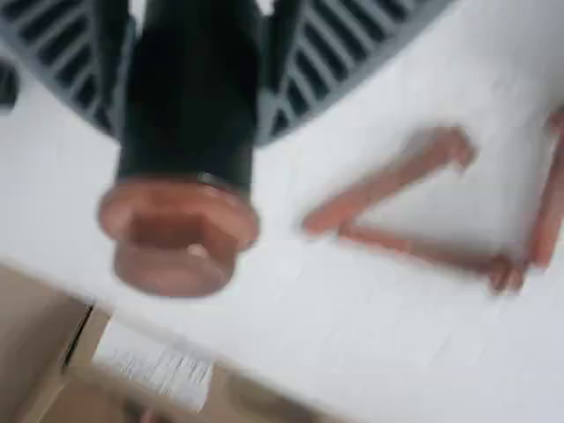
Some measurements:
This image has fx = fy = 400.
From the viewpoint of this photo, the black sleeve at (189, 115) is 0.097 meters away.
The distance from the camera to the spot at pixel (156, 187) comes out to 0.089 meters.
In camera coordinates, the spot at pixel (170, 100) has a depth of 0.098 meters.
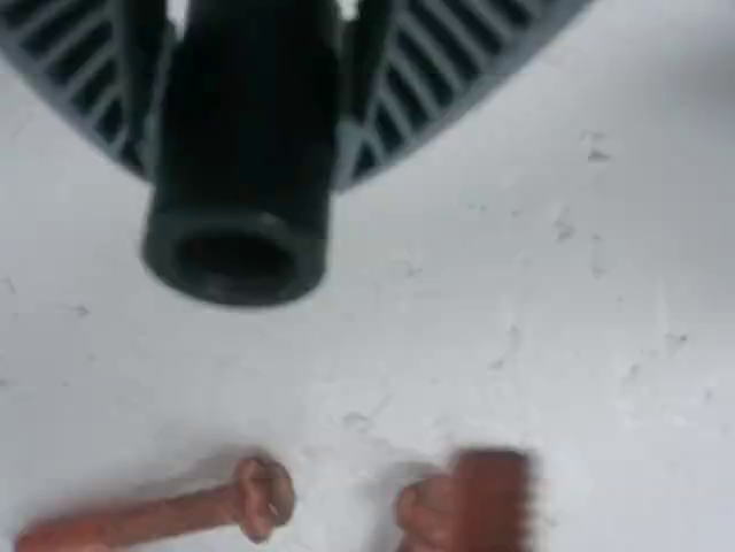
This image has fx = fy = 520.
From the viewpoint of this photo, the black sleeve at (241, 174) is 0.056 meters away.
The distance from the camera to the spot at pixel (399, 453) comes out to 0.208 meters.
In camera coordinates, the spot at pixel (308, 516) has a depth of 0.199 meters.
